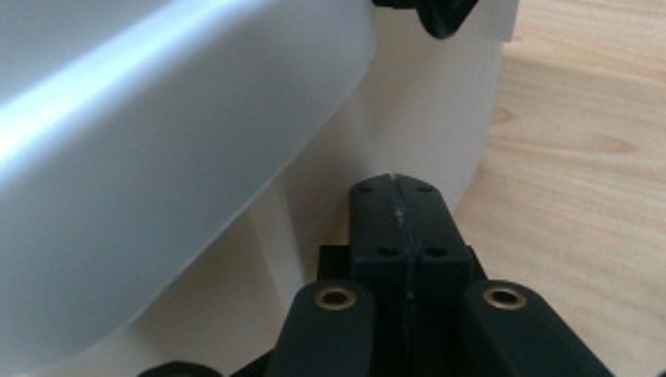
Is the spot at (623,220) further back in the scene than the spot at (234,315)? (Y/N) Y.
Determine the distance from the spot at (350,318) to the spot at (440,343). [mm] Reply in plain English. The actual distance between the spot at (350,318) and the spot at (440,343) is close to 21 mm.
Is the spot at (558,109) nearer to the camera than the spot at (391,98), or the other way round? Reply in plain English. Of the spot at (391,98) and the spot at (558,109), the one in front from the camera's view is the spot at (391,98).
